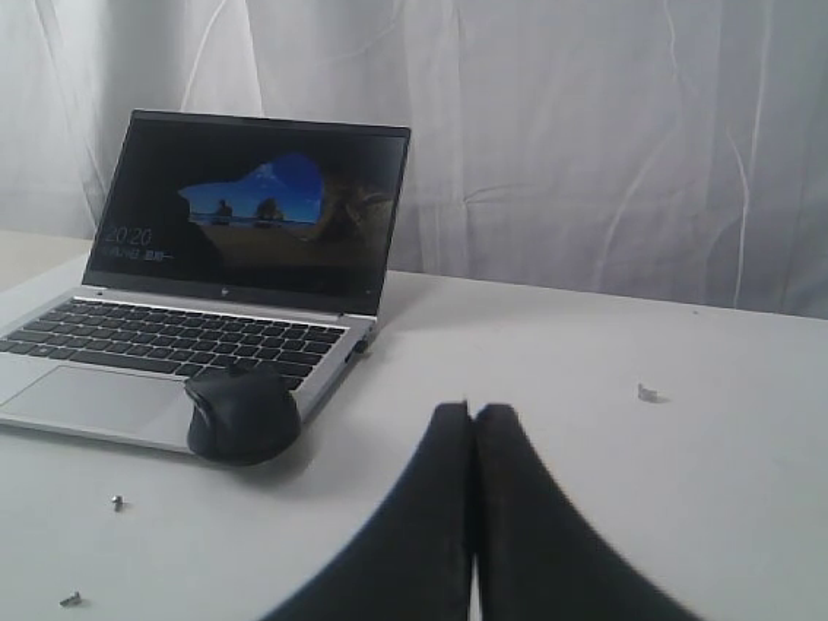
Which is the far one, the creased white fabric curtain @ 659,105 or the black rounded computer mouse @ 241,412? the creased white fabric curtain
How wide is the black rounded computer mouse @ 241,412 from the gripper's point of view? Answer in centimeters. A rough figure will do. 7 cm
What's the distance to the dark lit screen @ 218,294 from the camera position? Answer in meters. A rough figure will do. 0.68 m
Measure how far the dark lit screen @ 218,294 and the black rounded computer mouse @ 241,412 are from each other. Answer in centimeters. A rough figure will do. 25 cm
